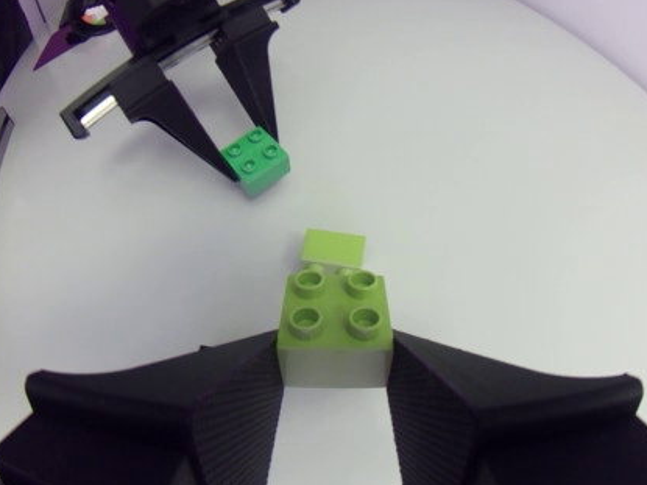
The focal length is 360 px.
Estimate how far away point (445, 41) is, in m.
0.364
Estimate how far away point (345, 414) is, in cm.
16.7
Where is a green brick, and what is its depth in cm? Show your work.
Position in the image: (254, 155)
Edges: (236, 174), (279, 145)
Span in pixels = √((279 − 236)² + (174 − 145)²) = 52 px
Physical span ≈ 3.1 cm
Depth = focal length × physical span / span in pixels = 360 × 3.1 / 52 = 21.5 cm
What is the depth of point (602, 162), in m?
0.264
